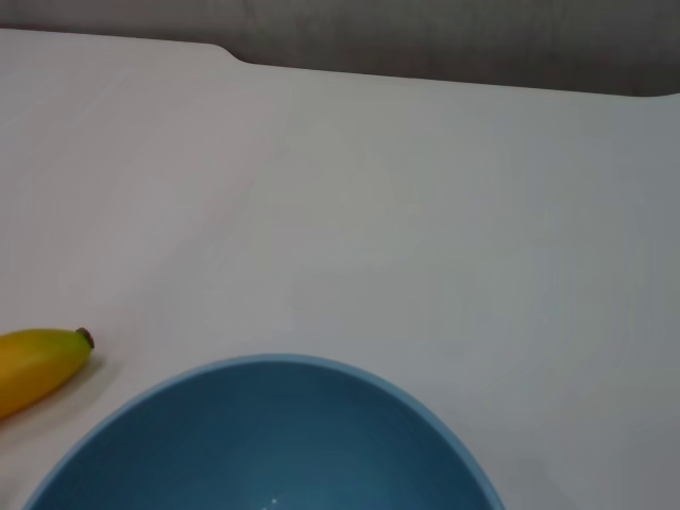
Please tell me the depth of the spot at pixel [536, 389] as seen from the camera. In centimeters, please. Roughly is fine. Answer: roughly 30 centimeters
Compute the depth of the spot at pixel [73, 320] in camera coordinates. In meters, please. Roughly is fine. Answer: roughly 0.38 meters
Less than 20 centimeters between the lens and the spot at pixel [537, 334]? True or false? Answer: false
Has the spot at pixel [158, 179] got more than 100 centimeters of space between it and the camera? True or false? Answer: false
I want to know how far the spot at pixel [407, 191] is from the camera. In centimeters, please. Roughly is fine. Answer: roughly 41 centimeters
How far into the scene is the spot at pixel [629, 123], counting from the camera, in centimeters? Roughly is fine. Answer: roughly 42 centimeters
